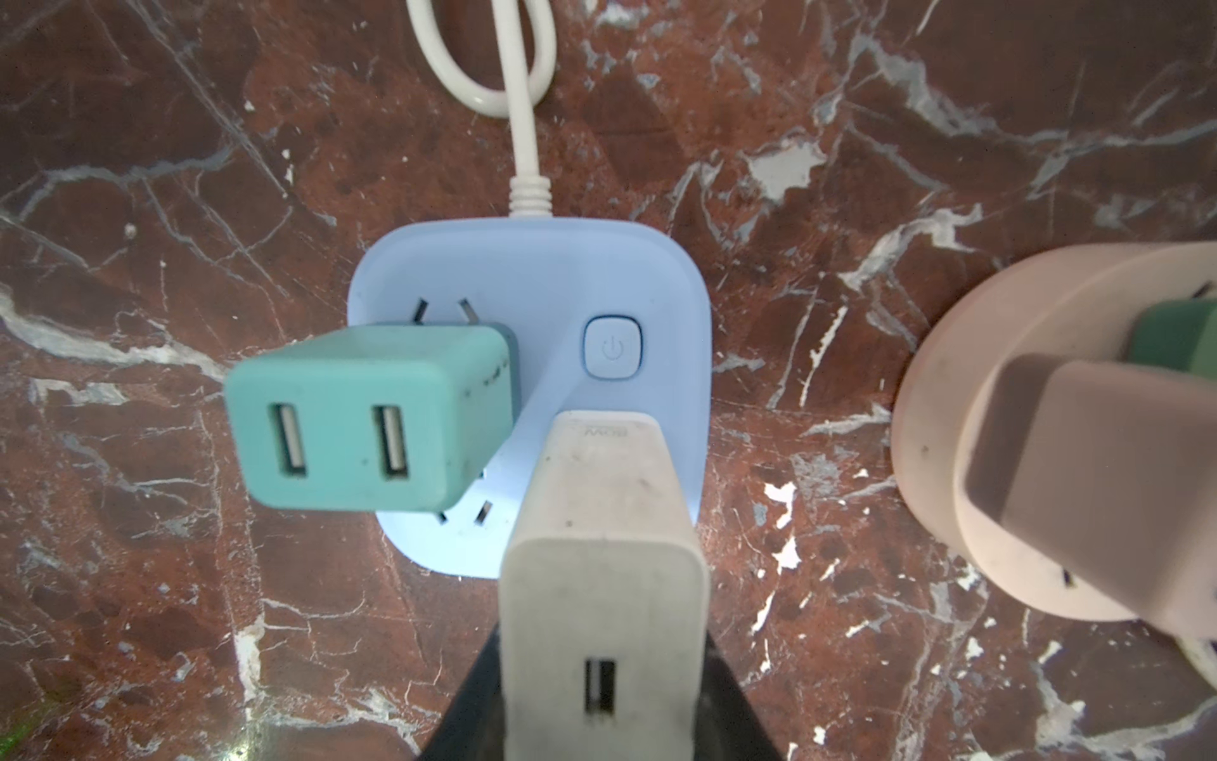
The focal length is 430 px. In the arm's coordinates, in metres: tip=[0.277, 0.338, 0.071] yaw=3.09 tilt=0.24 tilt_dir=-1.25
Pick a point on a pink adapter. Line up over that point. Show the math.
Pink adapter: at (1079, 474)
Where the gripper would land: (587, 629)
Gap right in the picture: about 0.102 m
Gap up in the picture: about 0.033 m
Picture right, in the arm's axes = (cos(yaw), sin(yaw)) = (cos(3.09), sin(3.09)) = (-0.999, 0.052)
Picture up, in the arm's axes = (-sin(yaw), cos(yaw)) = (-0.052, -0.999)
Move = gap right * picture right + gap up * picture up = 0.102 * (-0.999, 0.052) + 0.033 * (-0.052, -0.999) = (-0.104, -0.028) m
Target = tip + move = (0.277, 0.338) + (-0.104, -0.028) = (0.173, 0.310) m
Length of the move = sqrt((-0.104)^2 + (-0.028)^2) = 0.108 m
Already lined up (within 0.02 m)? 0.108 >= 0.02, so no
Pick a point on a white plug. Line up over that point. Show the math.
White plug: at (603, 560)
Where the gripper would land: (587, 629)
Gap right in the picture: about 0.004 m
Gap up in the picture: about 0.032 m
Picture right, in the arm's axes = (cos(yaw), sin(yaw)) = (cos(3.09), sin(3.09)) = (-0.999, 0.052)
Picture up, in the arm's axes = (-sin(yaw), cos(yaw)) = (-0.052, -0.999)
Move = gap right * picture right + gap up * picture up = 0.004 * (-0.999, 0.052) + 0.032 * (-0.052, -0.999) = (-0.006, -0.032) m
Target = tip + move = (0.277, 0.338) + (-0.006, -0.032) = (0.271, 0.306) m
Length of the move = sqrt((-0.006)^2 + (-0.032)^2) = 0.033 m
Already lined up (within 0.02 m)? 0.033 >= 0.02, so no
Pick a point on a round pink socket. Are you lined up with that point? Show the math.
Round pink socket: at (935, 422)
Where the gripper would land: (587, 629)
Gap right in the picture: about 0.098 m
Gap up in the picture: about 0.031 m
Picture right, in the arm's axes = (cos(yaw), sin(yaw)) = (cos(3.09), sin(3.09)) = (-0.999, 0.052)
Picture up, in the arm's axes = (-sin(yaw), cos(yaw)) = (-0.052, -0.999)
Move = gap right * picture right + gap up * picture up = 0.098 * (-0.999, 0.052) + 0.031 * (-0.052, -0.999) = (-0.100, -0.026) m
Target = tip + move = (0.277, 0.338) + (-0.100, -0.026) = (0.177, 0.312) m
Length of the move = sqrt((-0.100)^2 + (-0.026)^2) = 0.103 m
Lined up (within 0.02 m)? 0.103 >= 0.02, so no
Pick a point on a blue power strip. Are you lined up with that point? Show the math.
Blue power strip: at (593, 276)
Where the gripper would land: (587, 629)
Gap right in the picture: about -0.001 m
Gap up in the picture: about 0.070 m
Picture right, in the arm's axes = (cos(yaw), sin(yaw)) = (cos(3.09), sin(3.09)) = (-0.999, 0.052)
Picture up, in the arm's axes = (-sin(yaw), cos(yaw)) = (-0.052, -0.999)
Move = gap right * picture right + gap up * picture up = -0.001 * (-0.999, 0.052) + 0.070 * (-0.052, -0.999) = (-0.003, -0.070) m
Target = tip + move = (0.277, 0.338) + (-0.003, -0.070) = (0.274, 0.268) m
Length of the move = sqrt((-0.003)^2 + (-0.070)^2) = 0.070 m
Lined up (within 0.02 m)? 0.070 >= 0.02, so no
